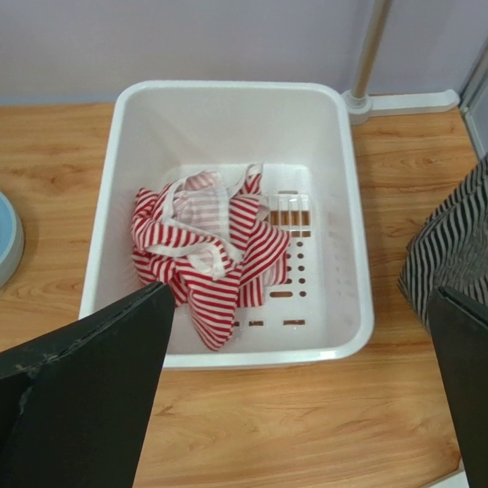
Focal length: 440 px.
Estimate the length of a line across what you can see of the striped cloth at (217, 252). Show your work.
Real size: about 17.4 cm
Endpoints: (145, 284), (276, 227)
Apparent size = sqrt((276 - 145)^2 + (284 - 227)^2) = 143 px
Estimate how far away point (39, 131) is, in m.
0.70
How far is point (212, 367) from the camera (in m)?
0.40
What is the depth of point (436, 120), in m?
0.78
